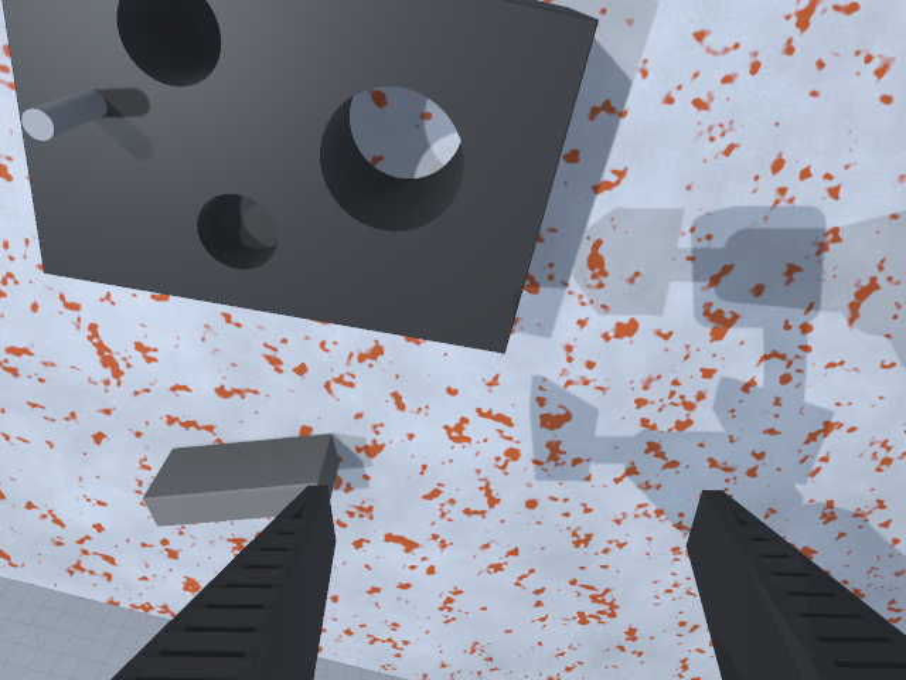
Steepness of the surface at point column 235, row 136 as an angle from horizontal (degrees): 0°
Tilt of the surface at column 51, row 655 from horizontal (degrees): 90°
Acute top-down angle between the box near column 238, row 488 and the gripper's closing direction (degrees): 7°
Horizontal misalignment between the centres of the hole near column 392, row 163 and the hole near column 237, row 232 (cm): 5 centimetres
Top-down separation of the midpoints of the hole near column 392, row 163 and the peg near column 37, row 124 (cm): 8 centimetres
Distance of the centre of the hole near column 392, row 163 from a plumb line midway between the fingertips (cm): 5 centimetres
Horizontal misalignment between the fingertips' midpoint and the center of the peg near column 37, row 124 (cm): 12 centimetres
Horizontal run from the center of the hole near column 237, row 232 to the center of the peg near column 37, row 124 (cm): 5 centimetres
